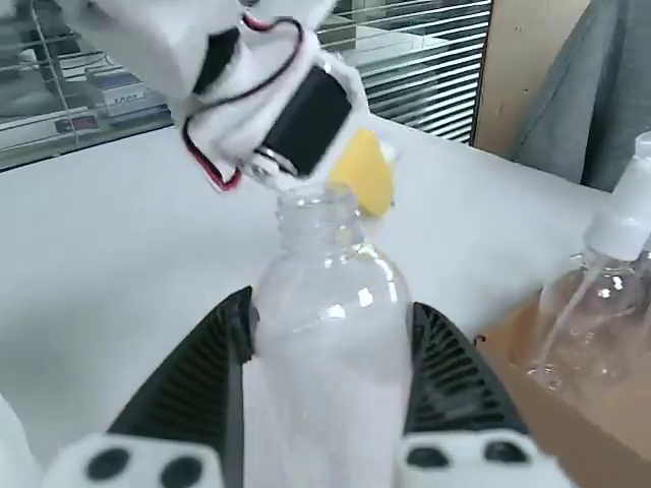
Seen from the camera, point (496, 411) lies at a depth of 0.089 m.
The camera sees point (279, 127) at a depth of 0.153 m.
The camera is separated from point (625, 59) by 0.435 m.
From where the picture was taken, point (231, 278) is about 0.383 m away.
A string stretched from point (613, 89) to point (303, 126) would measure 0.435 m.
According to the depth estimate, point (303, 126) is 0.157 m from the camera.
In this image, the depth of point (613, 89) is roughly 0.460 m.
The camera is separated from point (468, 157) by 0.583 m.
